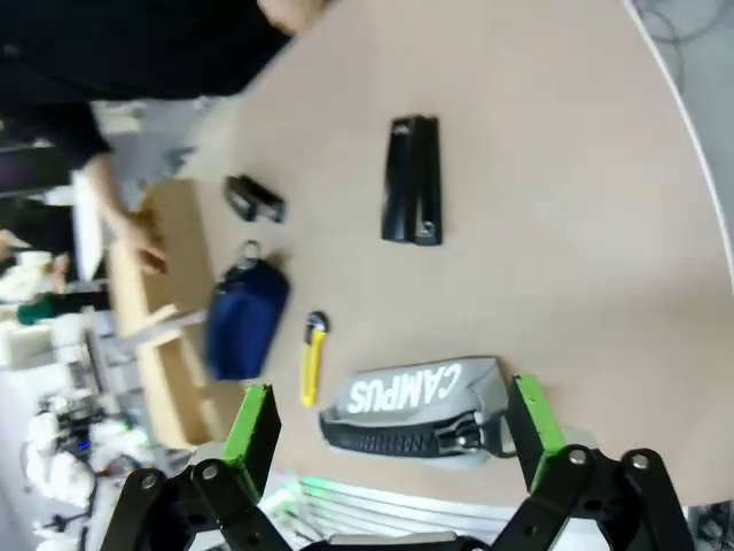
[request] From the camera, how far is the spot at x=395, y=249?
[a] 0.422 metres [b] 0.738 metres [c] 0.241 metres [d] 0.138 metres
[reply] a
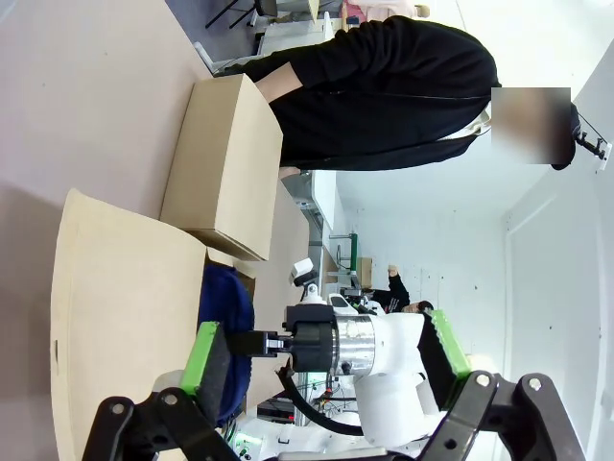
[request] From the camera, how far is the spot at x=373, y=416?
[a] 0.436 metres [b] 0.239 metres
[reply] a
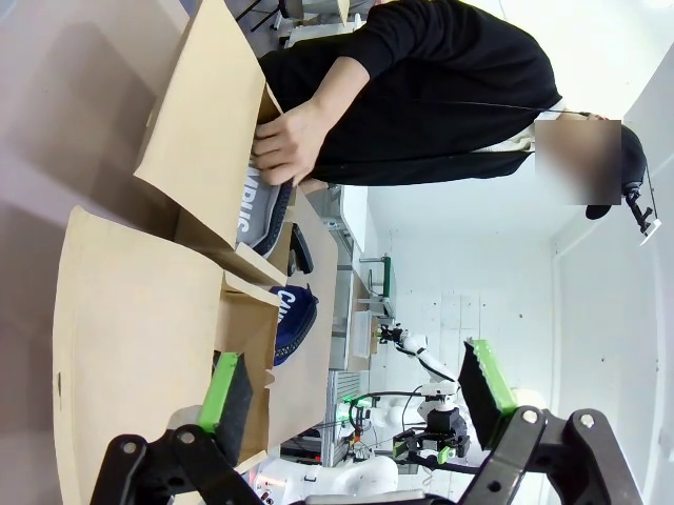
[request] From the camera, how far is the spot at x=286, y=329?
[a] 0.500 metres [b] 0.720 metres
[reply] b
